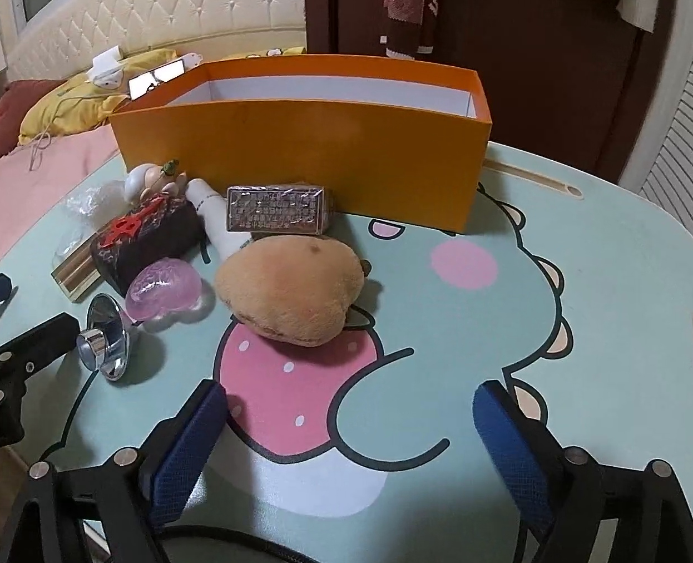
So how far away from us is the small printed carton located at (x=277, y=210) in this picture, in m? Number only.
0.131
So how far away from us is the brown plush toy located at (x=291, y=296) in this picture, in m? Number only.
0.113
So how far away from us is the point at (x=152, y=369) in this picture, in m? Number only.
0.121
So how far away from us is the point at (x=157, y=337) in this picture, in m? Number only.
0.131
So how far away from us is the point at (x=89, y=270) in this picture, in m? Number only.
0.148
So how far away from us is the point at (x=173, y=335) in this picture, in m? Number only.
0.132
